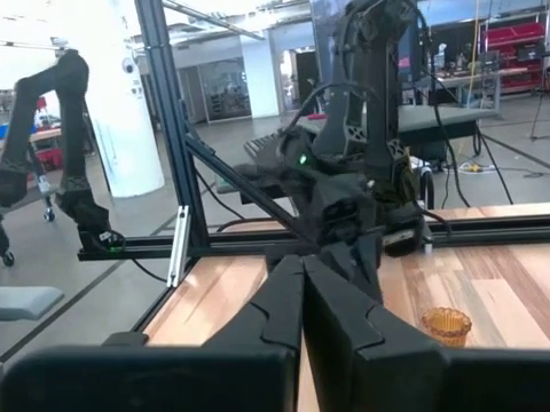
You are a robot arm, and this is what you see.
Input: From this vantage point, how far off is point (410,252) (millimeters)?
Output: From the viewpoint of this photo, point (410,252) is 614 millimeters away.
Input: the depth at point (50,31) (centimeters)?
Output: Along the camera's viewing axis, point (50,31) is 418.5 centimeters out.
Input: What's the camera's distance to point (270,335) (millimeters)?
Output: The range from the camera to point (270,335) is 62 millimeters.
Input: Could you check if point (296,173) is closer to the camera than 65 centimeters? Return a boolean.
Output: True
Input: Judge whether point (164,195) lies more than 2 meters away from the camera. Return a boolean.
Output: True
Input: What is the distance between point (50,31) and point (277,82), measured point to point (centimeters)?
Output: distance from point (50,31) to point (277,82) is roughly 268.2 centimeters
